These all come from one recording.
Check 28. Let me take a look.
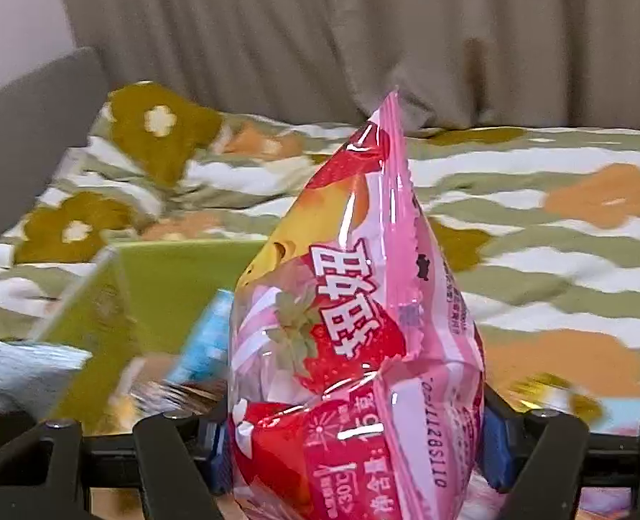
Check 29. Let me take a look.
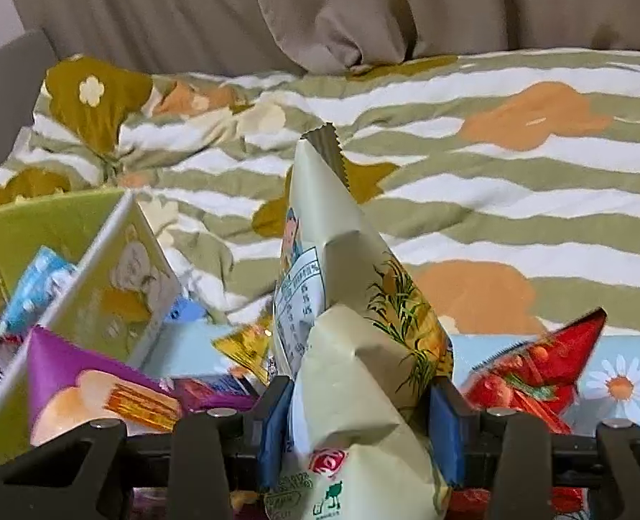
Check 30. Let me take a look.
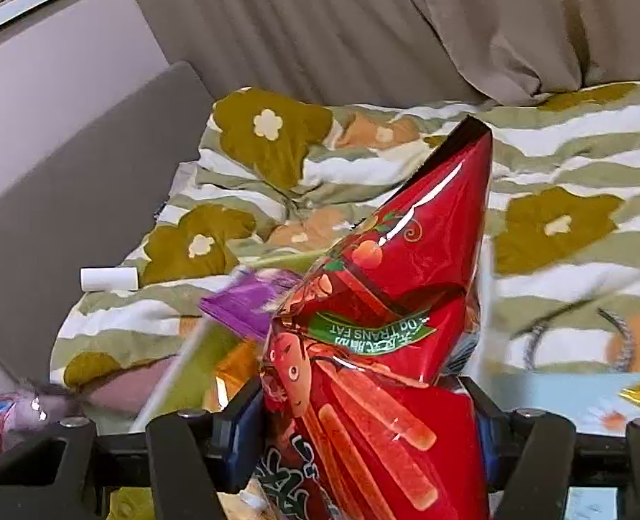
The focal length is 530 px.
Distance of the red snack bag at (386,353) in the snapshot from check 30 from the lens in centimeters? Approximately 11.6 centimeters.
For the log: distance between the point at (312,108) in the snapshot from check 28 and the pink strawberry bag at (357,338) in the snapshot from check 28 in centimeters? Approximately 145.5 centimeters.
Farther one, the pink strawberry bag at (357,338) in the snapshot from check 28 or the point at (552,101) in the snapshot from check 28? The point at (552,101) in the snapshot from check 28.
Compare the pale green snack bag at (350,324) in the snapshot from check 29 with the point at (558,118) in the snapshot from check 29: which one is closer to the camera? The pale green snack bag at (350,324) in the snapshot from check 29.
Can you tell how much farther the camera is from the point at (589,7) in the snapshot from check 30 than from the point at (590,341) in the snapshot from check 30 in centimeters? Approximately 36.8 centimeters.
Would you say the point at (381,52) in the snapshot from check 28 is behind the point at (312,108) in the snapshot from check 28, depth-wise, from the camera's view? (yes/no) No.
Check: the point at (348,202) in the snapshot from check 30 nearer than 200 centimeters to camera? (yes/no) Yes.
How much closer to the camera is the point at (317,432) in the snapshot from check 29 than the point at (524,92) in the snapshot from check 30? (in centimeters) 103.9 centimeters.
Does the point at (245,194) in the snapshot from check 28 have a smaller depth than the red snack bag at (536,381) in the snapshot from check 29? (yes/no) No.
